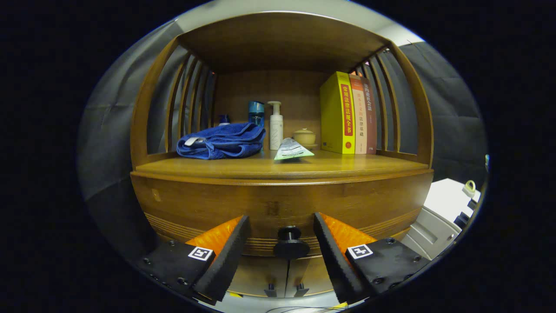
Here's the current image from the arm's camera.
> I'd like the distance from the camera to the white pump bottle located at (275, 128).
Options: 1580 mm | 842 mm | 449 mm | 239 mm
449 mm
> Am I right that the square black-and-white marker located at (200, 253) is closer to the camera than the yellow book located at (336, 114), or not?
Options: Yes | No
Yes
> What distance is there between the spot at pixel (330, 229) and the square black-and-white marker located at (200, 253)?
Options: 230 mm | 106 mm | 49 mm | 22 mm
106 mm
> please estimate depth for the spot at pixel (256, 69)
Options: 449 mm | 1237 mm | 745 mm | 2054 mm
449 mm
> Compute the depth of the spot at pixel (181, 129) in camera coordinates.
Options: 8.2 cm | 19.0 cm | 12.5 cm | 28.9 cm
28.9 cm
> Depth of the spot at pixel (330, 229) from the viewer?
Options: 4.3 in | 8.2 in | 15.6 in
4.3 in
